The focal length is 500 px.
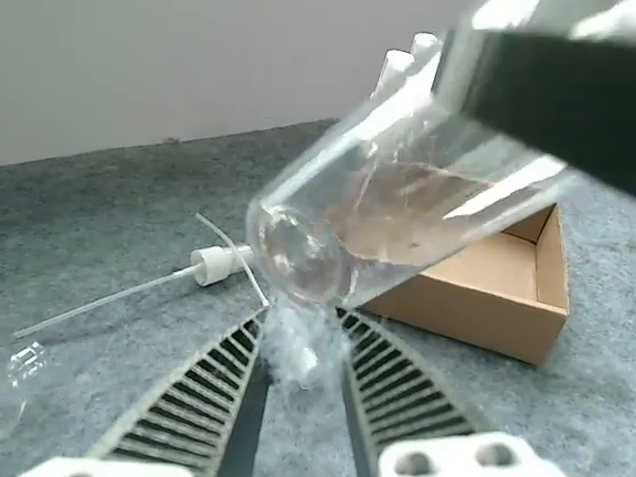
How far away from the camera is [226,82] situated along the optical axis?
1.601ft

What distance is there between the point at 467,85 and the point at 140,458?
0.264ft

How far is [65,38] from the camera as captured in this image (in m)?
0.39

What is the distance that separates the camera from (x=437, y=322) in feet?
1.00

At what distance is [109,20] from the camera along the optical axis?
0.40 meters

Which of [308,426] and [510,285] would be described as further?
[510,285]

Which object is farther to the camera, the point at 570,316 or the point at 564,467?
the point at 570,316

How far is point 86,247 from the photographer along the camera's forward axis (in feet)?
1.12

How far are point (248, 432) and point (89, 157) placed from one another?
16.02 inches

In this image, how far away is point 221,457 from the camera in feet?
0.27

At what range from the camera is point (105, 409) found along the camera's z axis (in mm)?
242

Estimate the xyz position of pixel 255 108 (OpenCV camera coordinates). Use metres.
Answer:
(-0.065, -0.136, 0.521)

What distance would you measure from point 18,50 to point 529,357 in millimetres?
422

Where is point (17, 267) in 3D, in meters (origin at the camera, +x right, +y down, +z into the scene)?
(-0.193, 0.019, 0.317)

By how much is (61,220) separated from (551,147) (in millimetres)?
366

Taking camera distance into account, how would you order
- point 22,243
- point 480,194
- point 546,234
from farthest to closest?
point 546,234 > point 22,243 > point 480,194

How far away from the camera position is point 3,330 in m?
0.27
